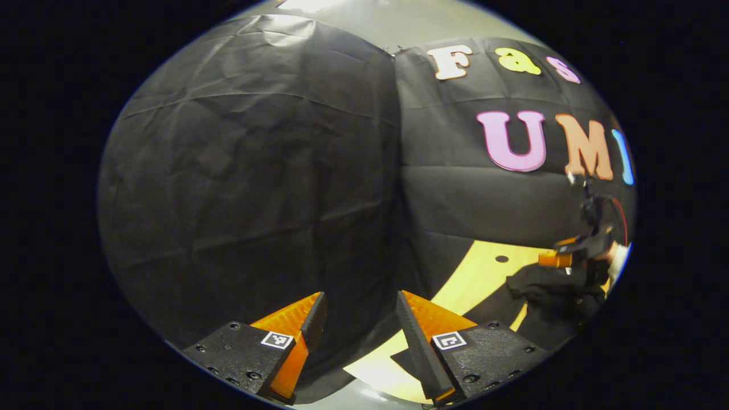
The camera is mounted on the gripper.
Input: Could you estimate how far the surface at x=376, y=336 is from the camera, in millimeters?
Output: About 736 mm.
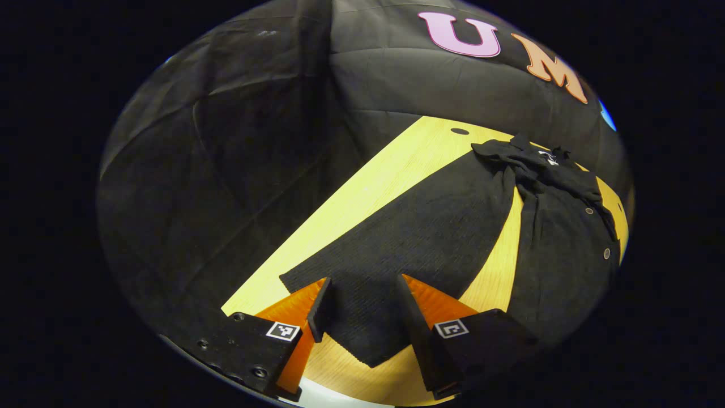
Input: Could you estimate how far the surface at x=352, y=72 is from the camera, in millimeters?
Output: About 569 mm.
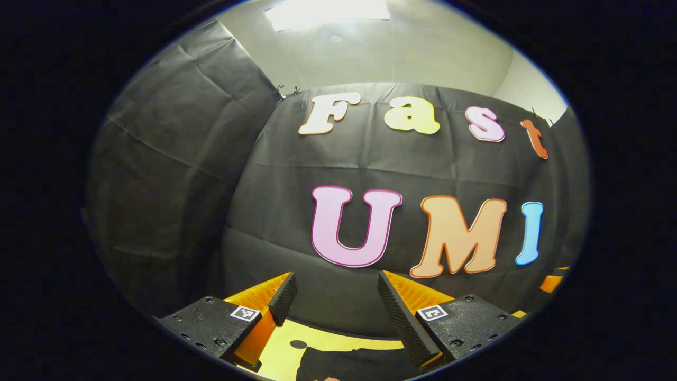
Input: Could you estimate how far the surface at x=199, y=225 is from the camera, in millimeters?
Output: About 506 mm.
